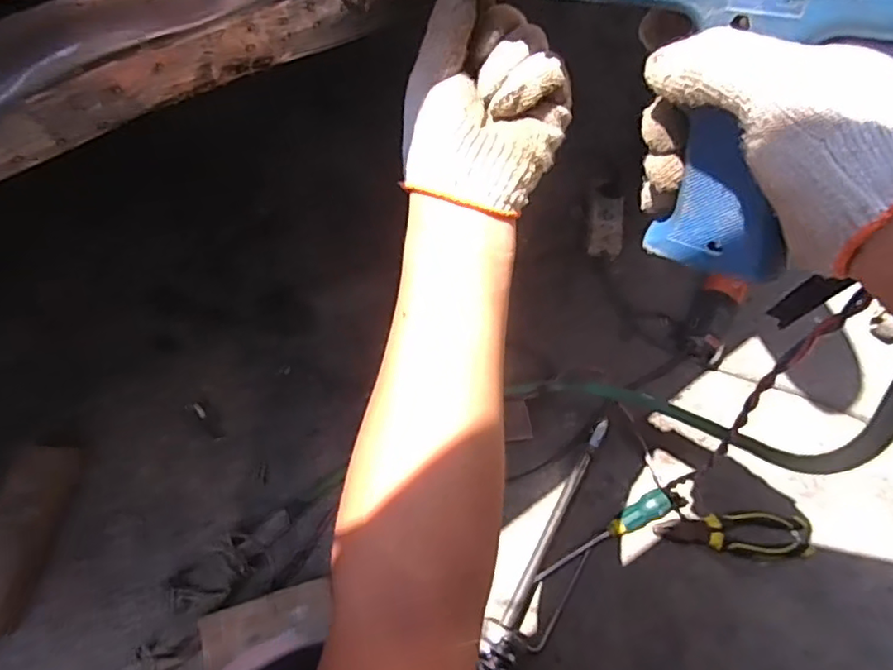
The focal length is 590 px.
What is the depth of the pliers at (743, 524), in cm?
75.9
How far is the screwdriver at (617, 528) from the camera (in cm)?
75.7
